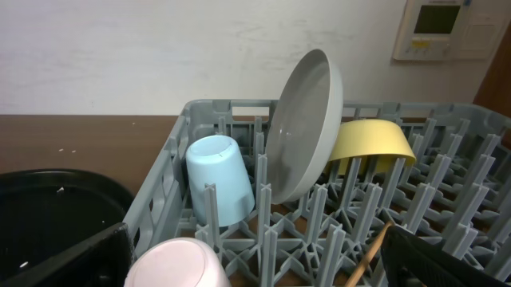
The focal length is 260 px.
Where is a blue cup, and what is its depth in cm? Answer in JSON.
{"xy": [215, 166], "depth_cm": 26.4}
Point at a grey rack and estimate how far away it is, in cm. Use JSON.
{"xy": [442, 196], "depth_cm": 35.8}
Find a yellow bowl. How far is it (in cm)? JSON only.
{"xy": [368, 136], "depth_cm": 29.1}
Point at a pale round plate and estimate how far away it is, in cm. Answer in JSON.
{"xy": [306, 120], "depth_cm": 34.3}
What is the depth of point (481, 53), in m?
0.581
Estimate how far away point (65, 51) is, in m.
0.545
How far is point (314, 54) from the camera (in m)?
0.316
